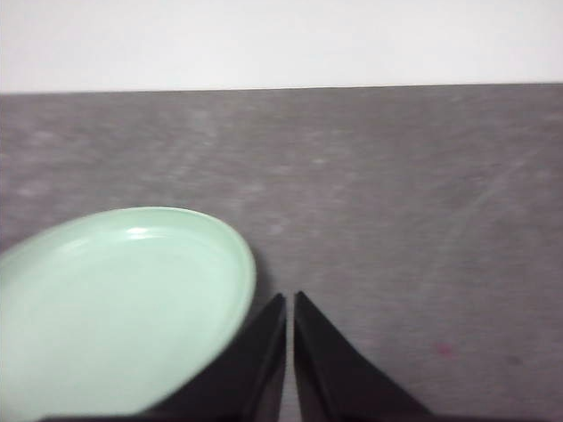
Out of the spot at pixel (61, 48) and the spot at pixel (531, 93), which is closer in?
the spot at pixel (531, 93)

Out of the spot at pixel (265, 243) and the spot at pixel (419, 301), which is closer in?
the spot at pixel (419, 301)

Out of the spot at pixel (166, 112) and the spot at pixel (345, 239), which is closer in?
the spot at pixel (345, 239)

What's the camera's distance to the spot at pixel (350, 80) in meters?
0.686 metres

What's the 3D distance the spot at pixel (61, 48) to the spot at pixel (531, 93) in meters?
0.788 metres

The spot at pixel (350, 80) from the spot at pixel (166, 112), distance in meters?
0.312 metres

